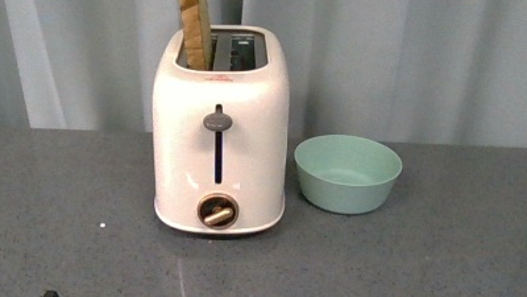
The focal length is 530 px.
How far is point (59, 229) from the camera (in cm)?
55.0
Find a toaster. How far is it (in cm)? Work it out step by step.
Location: (220, 116)
Opposite edges: (153, 130), (286, 130)
Apparent span = 286 - 153 = 133 px
Actual span ~ 12.1 cm
Distance from the camera = focal length * actual span / apparent span = 530 * 12.1 / 133 = 48.2 cm
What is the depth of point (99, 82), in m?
0.739
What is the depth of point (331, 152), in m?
0.658
